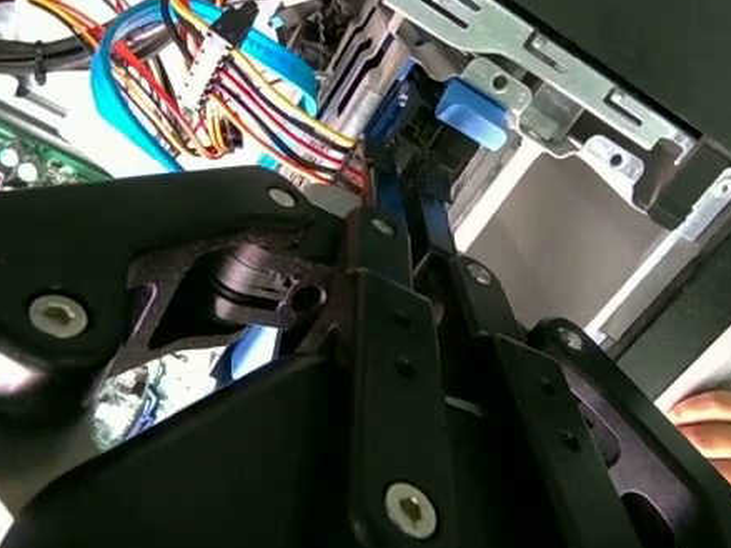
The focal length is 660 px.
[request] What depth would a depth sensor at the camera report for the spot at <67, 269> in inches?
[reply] approx. 2.9 inches
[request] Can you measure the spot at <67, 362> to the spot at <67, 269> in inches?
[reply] approx. 0.5 inches
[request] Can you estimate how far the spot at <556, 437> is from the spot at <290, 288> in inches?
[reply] approx. 1.9 inches
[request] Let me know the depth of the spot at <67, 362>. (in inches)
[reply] approx. 2.6 inches
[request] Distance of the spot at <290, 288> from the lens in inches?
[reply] approx. 4.4 inches
